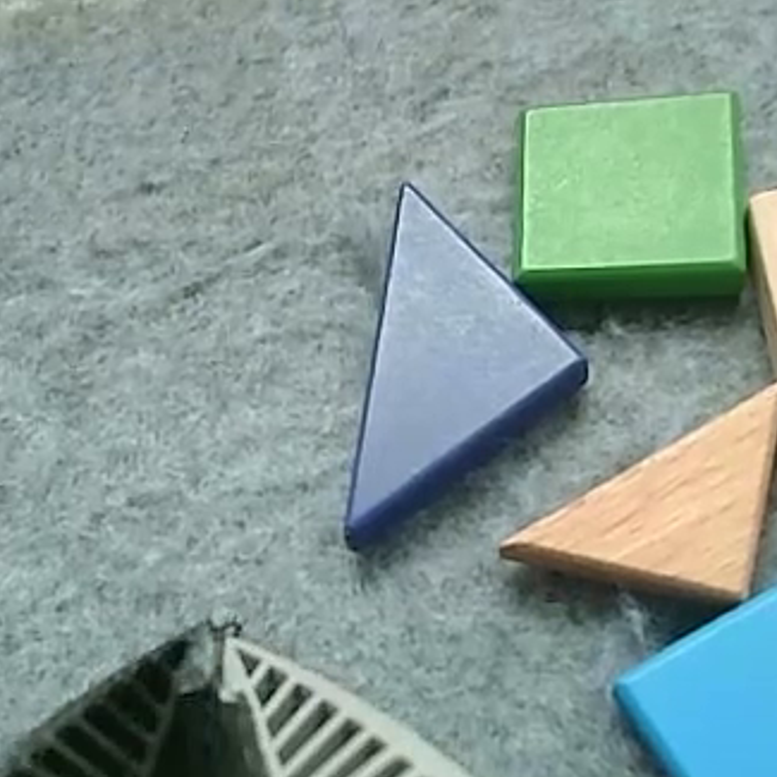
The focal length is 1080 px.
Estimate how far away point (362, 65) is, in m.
0.21
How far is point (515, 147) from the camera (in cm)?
19.2
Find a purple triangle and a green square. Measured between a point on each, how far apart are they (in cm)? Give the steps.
Purple triangle: pixel (453, 369), depth ≈ 16.9 cm
Green square: pixel (632, 192), depth ≈ 17.1 cm
Gap across the image ≈ 4.0 cm
Depth gap = 17.1 − 16.9 = 0.2 cm
Total distance = √(gap across the image² + depth gap²) = √(4.0² + 0.2²) = 4.0 cm
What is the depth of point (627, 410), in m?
0.17
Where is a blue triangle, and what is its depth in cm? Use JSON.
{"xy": [735, 716], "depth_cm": 14.1}
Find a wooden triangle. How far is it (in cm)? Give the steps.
Pixel: (675, 515)
Edge pixels: (640, 462), (720, 601)
Apparent size = √((720 − 640)² + (601 − 462)²) = 160 px
Physical size ≈ 2.2 cm
Distance from the camera = focal length × physical size / apparent size = 1080 × 2.2 / 160 = 14.8 cm
